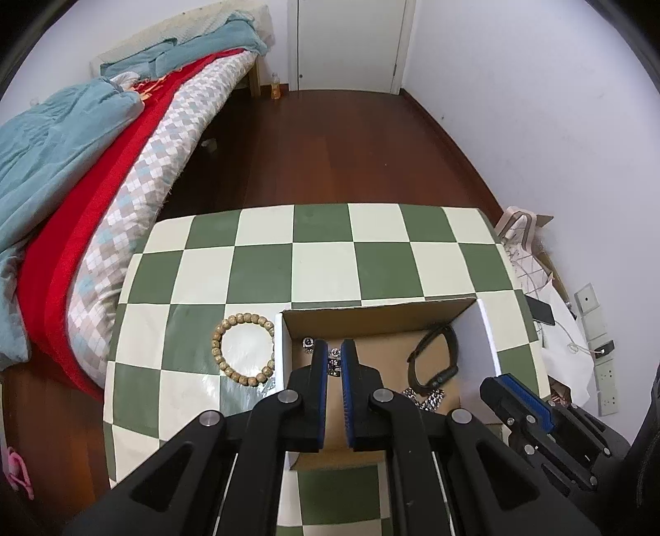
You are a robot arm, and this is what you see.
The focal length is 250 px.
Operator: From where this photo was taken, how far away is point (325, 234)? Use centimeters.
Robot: Depth: 31.7 cm.
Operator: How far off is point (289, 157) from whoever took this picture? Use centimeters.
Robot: Estimated at 110.9 cm.
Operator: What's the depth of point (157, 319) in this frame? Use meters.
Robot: 0.247 m.
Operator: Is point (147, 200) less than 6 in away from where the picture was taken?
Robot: No.
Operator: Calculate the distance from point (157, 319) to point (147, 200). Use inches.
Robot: About 10.7 in apart.
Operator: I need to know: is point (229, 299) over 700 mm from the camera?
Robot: No.
